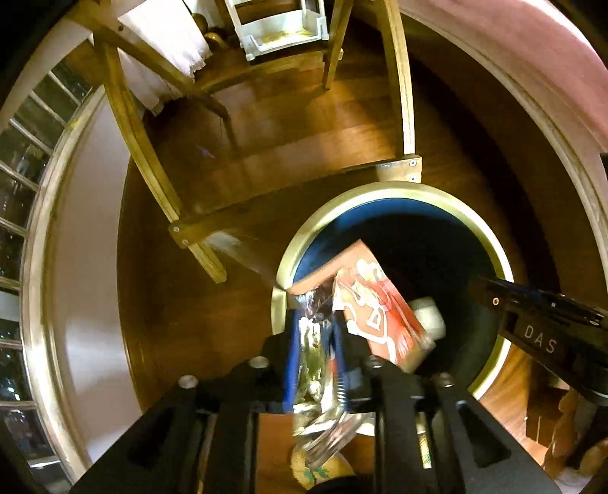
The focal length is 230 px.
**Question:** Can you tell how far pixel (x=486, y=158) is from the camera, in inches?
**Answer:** Somewhere near 17.7in.

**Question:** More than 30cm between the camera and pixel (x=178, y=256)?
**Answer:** yes

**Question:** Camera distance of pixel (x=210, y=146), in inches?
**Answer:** Looks like 21.7in.

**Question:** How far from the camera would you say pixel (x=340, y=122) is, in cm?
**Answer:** Maybe 52.3cm.

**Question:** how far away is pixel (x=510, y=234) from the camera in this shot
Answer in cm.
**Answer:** Close to 40.6cm.

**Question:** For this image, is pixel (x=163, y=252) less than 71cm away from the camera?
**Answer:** yes

